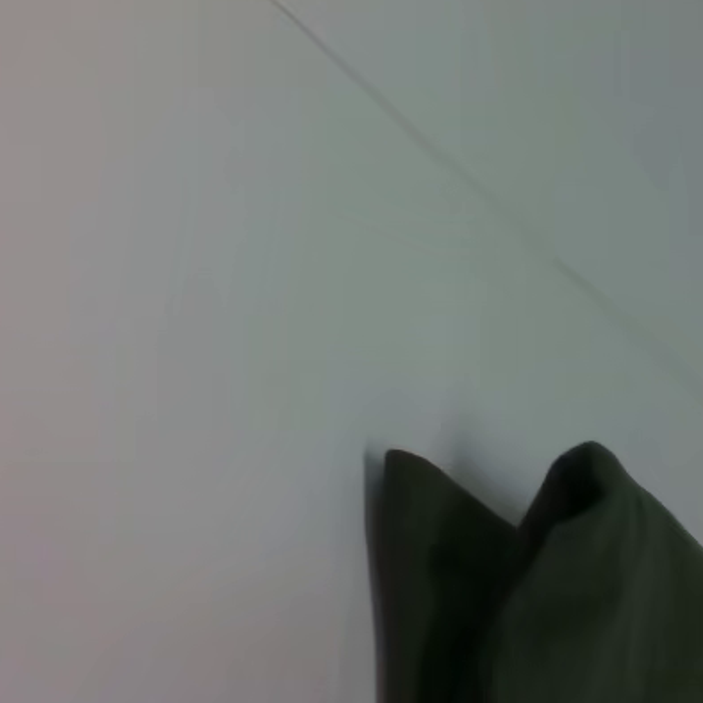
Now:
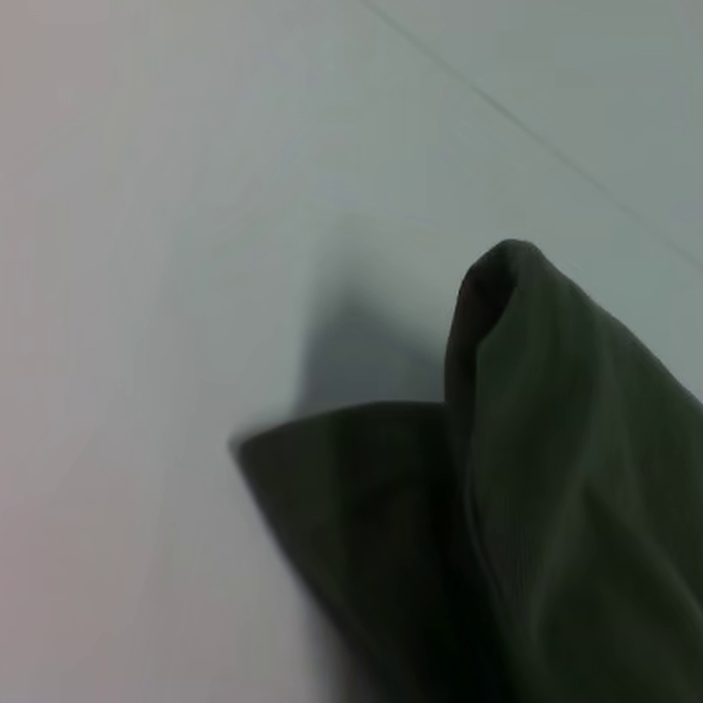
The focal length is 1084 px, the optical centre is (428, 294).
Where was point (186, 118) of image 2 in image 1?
[339, 291]
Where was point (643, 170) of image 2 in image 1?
[685, 330]
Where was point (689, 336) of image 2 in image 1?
out of view
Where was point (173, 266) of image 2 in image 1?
[329, 420]
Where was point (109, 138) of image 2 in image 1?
[286, 310]
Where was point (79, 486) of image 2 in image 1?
[265, 605]
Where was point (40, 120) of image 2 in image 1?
[240, 296]
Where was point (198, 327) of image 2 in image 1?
[346, 473]
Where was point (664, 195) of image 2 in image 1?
[702, 354]
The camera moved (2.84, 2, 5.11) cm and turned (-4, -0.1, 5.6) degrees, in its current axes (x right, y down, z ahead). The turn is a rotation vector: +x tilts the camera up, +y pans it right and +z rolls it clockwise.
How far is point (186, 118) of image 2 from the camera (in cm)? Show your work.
In image 1: (339, 291)
Lens distortion: small
With the camera's turn undone = (339, 291) rotated by (4, 0.1, -5.6) degrees = (337, 224)
Shift in x = 337 - 186 = 151 px
Pixels from centre = 337 - 428 = -91 px
Depth = (focal length × move right - pixels from centre × move ahead) / shift = (1084 × 2.84 - (-91) × 5.11) / 151 = (3078.56 - (-465.01)) / 151 = 3543.57 / 151 = 23.5 cm
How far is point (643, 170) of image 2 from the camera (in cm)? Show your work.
In image 1: (685, 330)
Lens distortion: small
With the camera's turn undone = (685, 330) rotated by (4, 0.1, -5.6) degrees = (686, 229)
Shift in y = 229 - 170 = 59 px
Pixels from centre = 229 - 294 = -65 px
Depth = (focal length × move down - pixels from centre × move ahead) / shift = (1084 × 2 - (-65) × 5.11) / 59 = (2168 - (-332.15)) / 59 = 2500.15 / 59 = 42.4 cm
